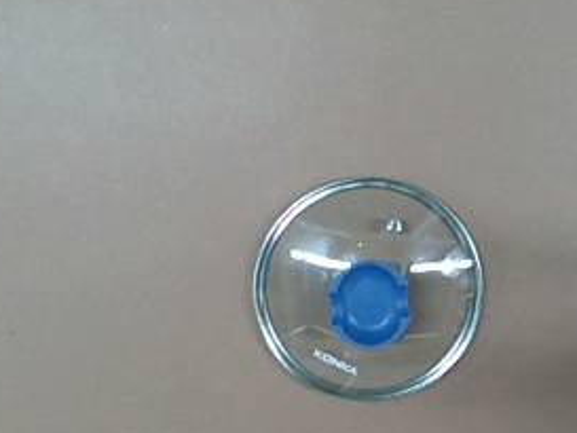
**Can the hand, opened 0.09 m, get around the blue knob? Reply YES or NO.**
YES

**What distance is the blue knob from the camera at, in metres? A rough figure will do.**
0.56 m

